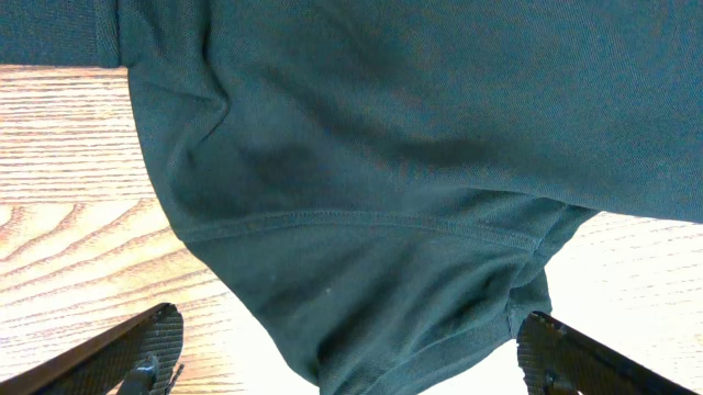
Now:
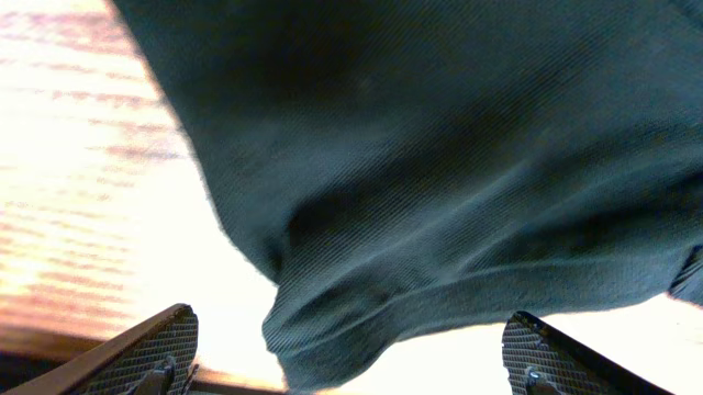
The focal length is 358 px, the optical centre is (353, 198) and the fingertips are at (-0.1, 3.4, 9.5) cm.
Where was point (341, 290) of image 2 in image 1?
[350, 379]
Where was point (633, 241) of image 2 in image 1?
[480, 312]
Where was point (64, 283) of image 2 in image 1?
out of view
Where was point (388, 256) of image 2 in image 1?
[368, 355]
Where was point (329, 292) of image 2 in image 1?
[344, 382]
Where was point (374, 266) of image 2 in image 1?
[363, 362]
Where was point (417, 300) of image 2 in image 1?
[394, 375]
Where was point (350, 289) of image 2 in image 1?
[355, 378]
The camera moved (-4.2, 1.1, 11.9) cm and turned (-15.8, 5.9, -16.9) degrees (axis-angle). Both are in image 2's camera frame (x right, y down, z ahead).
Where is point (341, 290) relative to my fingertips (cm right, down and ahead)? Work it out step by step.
Match in image 1: (350, 379)
Lens distortion: small
Without the rotation = (350, 379) rotated by (15.8, -5.9, 16.9) degrees = (280, 257)
Shift in x = 280 - 341 = -61 px
Pixels from centre = 280 - 353 = -73 px
Depth = (focal length · move right - pixels from centre · move ahead) / shift = (358 · (-4.2) - (-73) · 11.9) / (-61) = (-1503.6 - (-868.7)) / (-61) = -634.9 / (-61) = 10.4 cm
Right of the camera = (x - centre x) · depth / focal length = (341 - 353) · 10.4 / 358 = -0.3 cm
Down from the camera = (y - centre y) · depth / focal length = (290 - 198) · 10.4 / 358 = 2.7 cm
From the fingertips = (right, down, depth) - fingertips = (-0.3, 2.7, 10.4) - (-0.1, 3.4, 9.5) = (-0.2, -0.7, 0.9) cm
If I closed now, would that point be between the fingertips? maybe
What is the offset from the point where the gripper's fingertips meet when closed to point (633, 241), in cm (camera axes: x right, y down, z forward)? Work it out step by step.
Match in image 1: (480, 312)
Lens distortion: small
Without the rotation = (480, 312) rotated by (15.8, -5.9, 16.9) degrees = (413, 233)
Shift in x = 413 - 633 = -220 px
Pixels from centre = 413 - 353 = 60 px
Depth = (focal length · move right - pixels from centre · move ahead) / shift = (358 · (-4.2) - 60 · 11.9) / (-220) = (-1503.6 - 714) / (-220) = -2217.6 / (-220) = 10.1 cm
Right of the camera = (x - centre x) · depth / focal length = (633 - 353) · 10.1 / 358 = 7.9 cm
Down from the camera = (y - centre y) · depth / focal length = (241 - 198) · 10.1 / 358 = 1.2 cm
From the fingertips = (right, down, depth) - fingertips = (7.9, 1.2, 10.1) - (-0.1, 3.4, 9.5) = (8.0, -2.2, 0.6) cm
If I closed now, would that point be between the fingertips? no
